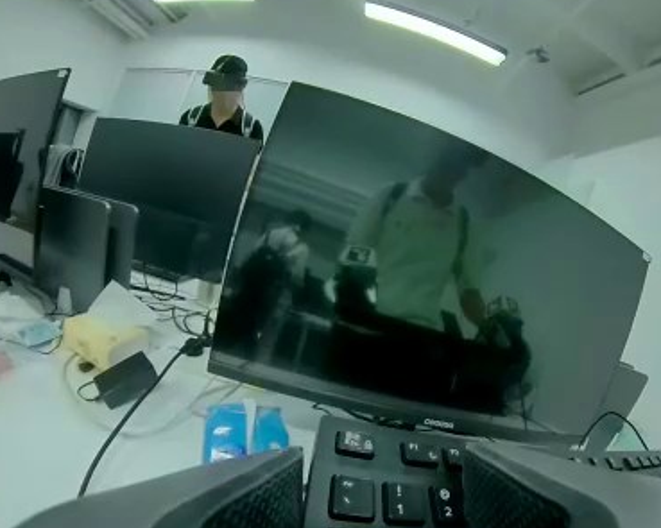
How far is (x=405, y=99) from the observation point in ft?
8.38

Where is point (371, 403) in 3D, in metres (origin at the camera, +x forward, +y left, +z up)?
(0.291, -0.045, -0.166)

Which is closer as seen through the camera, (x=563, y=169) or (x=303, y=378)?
(x=303, y=378)

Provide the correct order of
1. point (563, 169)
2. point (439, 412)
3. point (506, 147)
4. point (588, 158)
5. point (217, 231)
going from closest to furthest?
point (439, 412) < point (217, 231) < point (588, 158) < point (563, 169) < point (506, 147)

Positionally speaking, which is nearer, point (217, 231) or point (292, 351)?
point (292, 351)

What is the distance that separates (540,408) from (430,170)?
1.194 ft

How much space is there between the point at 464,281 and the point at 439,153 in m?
0.15

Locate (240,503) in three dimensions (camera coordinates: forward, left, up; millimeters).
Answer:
(48, 24, -54)

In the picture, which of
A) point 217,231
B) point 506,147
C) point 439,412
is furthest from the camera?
point 506,147

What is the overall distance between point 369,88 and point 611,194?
7.848 feet

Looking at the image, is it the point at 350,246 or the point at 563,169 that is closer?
the point at 350,246

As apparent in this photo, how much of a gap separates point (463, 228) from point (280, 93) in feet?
10.11

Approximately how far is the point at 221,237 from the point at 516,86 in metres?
3.39

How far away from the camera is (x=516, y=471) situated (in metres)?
0.05

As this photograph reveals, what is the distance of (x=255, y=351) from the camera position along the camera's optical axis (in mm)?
299

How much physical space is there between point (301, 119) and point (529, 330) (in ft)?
1.24

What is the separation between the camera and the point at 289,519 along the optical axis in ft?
0.21

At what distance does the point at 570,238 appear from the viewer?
28.0cm

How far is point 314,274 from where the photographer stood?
11.65 inches

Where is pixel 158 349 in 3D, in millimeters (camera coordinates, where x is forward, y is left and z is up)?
(476, 336, -151)

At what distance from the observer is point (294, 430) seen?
361 millimetres

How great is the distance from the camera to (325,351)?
295mm

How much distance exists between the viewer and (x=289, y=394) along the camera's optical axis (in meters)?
0.30
